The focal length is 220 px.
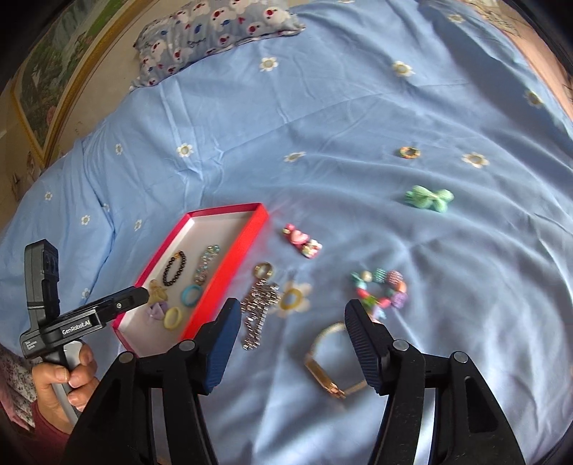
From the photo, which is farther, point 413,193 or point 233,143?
point 233,143

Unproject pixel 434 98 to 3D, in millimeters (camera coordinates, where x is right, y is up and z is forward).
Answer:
(298, 305, 308)

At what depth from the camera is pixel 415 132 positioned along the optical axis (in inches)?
12.57

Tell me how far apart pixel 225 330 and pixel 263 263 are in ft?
0.602

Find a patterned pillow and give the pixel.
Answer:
(214,32)

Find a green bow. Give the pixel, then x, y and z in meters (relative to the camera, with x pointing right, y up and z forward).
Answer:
(428, 197), at (0.140, 0.048, 0.190)

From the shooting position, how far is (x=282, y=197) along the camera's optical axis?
33.2cm

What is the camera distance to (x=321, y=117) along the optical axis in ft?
1.387

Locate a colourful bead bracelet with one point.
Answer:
(381, 290)

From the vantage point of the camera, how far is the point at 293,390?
0.148m

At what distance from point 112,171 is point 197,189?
1.470ft

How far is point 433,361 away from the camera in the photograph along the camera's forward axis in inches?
2.52

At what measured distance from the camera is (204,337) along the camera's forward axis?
0.082m

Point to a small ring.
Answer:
(409,152)

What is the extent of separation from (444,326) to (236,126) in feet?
1.902

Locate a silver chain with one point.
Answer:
[258,311]

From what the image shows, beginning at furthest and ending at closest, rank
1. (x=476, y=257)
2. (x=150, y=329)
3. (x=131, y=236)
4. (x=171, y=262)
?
(x=131, y=236), (x=171, y=262), (x=150, y=329), (x=476, y=257)

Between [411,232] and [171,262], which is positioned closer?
[411,232]

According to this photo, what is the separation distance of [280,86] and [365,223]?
43.2cm

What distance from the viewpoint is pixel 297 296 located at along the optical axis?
221 mm

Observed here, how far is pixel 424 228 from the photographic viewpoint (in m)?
0.194

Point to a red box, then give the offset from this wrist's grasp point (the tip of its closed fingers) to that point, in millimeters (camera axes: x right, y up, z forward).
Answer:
(216, 277), offset (-91, -2, 124)

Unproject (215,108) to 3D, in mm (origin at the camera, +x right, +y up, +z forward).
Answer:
(-205, 369, 487)
